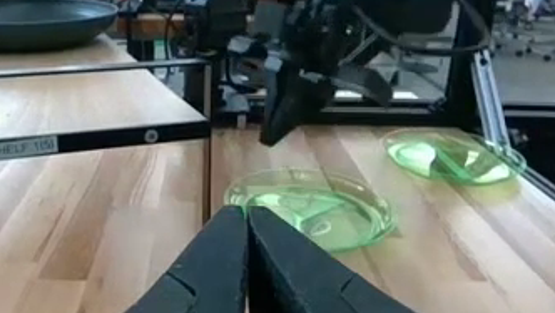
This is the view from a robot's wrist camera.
For this image, determine the depth of the surface at <206, 22>.
I'd estimate 688 mm.

Depth-wise, which is further back, the surface at <254, 233> or the surface at <550, 104>?
My answer is the surface at <550, 104>.

depth of the surface at <554, 191>
I'd estimate 614 mm.

Estimate the distance between the camera and the surface at <520, 256>.
It's 488 mm away.

Depth check: which is nearer the camera, the surface at <269, 231> or the surface at <405, 215>?
The surface at <269, 231>, by the look of it.

What's the length of the vector from the surface at <269, 231> to the surface at <206, 22>?
The distance is about 631 mm.

